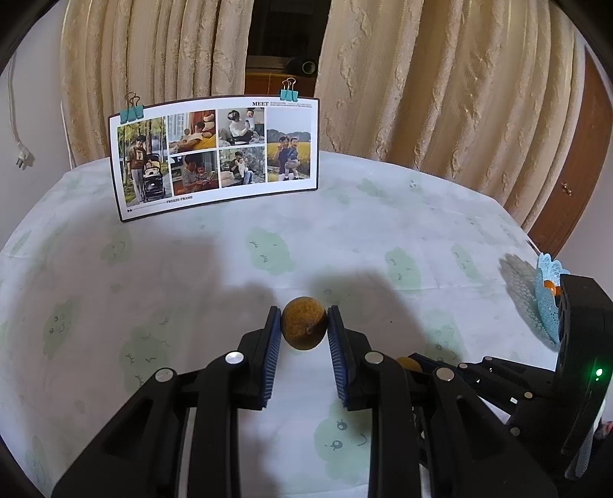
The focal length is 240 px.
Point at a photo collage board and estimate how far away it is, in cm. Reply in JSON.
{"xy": [215, 157], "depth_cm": 27.1}
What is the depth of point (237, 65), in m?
0.429
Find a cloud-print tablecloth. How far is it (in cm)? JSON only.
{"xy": [192, 291], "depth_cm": 19.4}
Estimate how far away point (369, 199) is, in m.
0.363
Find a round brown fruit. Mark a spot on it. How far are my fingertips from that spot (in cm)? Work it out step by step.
Where the fingertips would meet: at (303, 314), depth ~ 13.1 cm
Round brown fruit: at (303, 337), depth ~ 11.1 cm
Forward = object depth - fingertip depth = 11.1 - 13.1 = -2.0 cm
Right of the fingertips ~ 0.0 cm
Down from the fingertips ~ 0.7 cm
Distance = sqrt(forward**2 + right**2 + down**2) = sqrt((-2.0)**2 + 0.0**2 + 0.7**2) = 2.1 cm
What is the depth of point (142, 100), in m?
0.418
